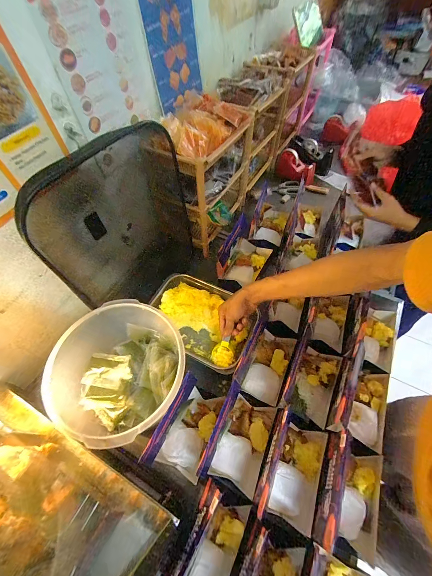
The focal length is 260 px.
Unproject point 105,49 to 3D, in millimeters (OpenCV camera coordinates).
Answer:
(-222, -479, 512)

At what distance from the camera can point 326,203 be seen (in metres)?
1.02

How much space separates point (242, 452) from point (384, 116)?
4.512 ft

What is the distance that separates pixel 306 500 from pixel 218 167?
84.7 cm

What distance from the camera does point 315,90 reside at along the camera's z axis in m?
1.25

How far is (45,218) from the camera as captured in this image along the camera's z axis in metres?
0.53

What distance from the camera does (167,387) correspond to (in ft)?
1.72

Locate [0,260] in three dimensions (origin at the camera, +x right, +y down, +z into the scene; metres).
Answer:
(-0.414, -0.052, 0.490)

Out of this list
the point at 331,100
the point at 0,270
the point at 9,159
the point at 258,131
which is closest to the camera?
the point at 9,159

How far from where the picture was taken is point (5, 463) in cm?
41.3

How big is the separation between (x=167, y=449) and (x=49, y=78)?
741 mm

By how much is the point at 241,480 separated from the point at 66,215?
0.69m

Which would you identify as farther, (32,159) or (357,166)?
(357,166)

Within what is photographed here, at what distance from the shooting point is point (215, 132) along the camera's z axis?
25.68 inches

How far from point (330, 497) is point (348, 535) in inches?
4.56

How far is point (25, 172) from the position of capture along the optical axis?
46.6 cm

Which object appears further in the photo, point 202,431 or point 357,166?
point 357,166

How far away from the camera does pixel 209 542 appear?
473 millimetres

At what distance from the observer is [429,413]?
465mm

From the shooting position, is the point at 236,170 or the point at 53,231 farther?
the point at 236,170

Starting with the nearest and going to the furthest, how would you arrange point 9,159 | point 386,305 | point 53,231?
1. point 9,159
2. point 53,231
3. point 386,305

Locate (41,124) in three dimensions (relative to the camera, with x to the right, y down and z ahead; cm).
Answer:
(-31.2, -29.3, 45.7)

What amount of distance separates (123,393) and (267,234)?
25.49 inches
